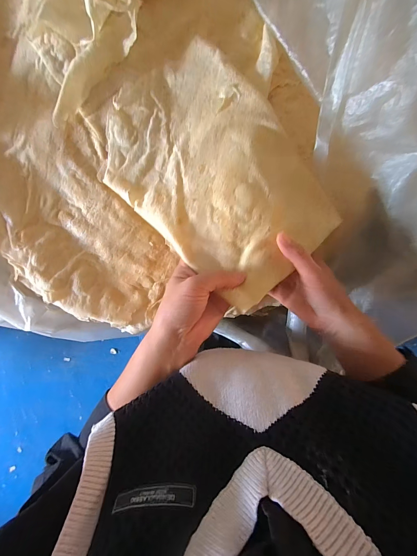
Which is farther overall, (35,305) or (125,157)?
(35,305)

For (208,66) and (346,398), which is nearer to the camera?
(346,398)

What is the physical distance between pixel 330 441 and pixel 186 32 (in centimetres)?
47.0

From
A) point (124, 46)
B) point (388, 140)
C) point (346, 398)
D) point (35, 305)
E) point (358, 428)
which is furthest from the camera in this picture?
point (35, 305)

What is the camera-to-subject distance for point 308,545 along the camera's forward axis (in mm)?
161

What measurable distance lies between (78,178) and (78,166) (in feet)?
0.048

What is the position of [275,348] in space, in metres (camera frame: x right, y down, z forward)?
(0.100, 0.105, 0.411)

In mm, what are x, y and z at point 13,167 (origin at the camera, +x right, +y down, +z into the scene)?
(-258, -146, 363)

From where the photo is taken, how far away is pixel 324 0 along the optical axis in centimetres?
30.1

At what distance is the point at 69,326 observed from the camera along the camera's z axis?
1.461ft

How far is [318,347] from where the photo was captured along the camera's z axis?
0.398 m

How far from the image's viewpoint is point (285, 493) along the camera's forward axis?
0.187m

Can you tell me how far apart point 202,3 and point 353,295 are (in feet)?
1.397

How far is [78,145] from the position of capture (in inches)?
14.20

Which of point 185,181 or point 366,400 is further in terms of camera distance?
point 185,181

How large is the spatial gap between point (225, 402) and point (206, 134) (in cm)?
30.4

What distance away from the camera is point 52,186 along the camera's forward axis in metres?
0.369

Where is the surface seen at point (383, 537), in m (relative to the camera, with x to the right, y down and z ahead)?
(0.105, 0.156, 0.165)

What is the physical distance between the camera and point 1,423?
1.325 meters

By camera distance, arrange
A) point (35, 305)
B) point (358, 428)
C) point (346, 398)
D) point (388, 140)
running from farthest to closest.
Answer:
point (35, 305), point (388, 140), point (346, 398), point (358, 428)

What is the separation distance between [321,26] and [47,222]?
410 millimetres

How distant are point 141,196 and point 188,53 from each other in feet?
0.609

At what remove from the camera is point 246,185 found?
1.029 ft
